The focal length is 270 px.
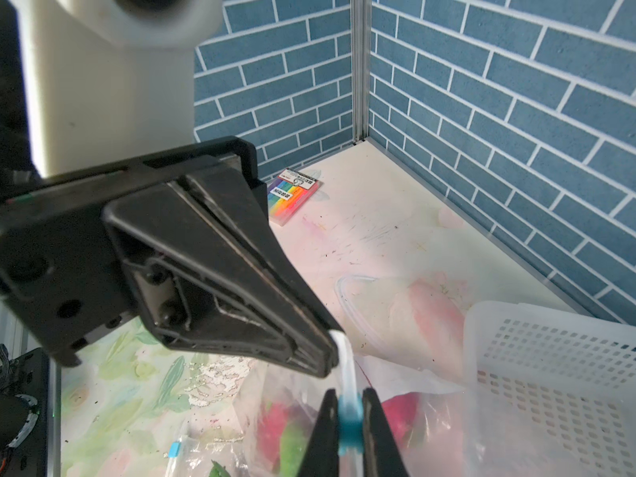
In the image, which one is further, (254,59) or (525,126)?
(254,59)

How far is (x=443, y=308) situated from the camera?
1.370 ft

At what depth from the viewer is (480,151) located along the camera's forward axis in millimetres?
460

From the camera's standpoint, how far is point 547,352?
0.314m

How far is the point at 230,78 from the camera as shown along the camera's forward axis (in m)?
0.548

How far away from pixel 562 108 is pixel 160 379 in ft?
2.133

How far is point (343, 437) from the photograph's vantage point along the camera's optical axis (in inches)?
3.07

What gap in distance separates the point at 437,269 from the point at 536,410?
0.225 m

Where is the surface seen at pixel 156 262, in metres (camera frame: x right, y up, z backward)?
(-0.049, -0.007, -0.088)

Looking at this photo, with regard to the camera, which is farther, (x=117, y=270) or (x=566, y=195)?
(x=566, y=195)

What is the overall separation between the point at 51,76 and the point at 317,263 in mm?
431

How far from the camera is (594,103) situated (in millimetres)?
294

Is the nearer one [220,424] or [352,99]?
[220,424]

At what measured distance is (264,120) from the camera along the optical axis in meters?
0.633

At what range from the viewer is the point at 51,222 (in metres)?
0.080

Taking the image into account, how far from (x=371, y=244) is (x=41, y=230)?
466 millimetres

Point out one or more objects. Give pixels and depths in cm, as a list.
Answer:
- blue zipper slider (349, 420): 8.0 cm

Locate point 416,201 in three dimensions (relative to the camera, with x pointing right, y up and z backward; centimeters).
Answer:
(21.6, 7.3, -56.2)
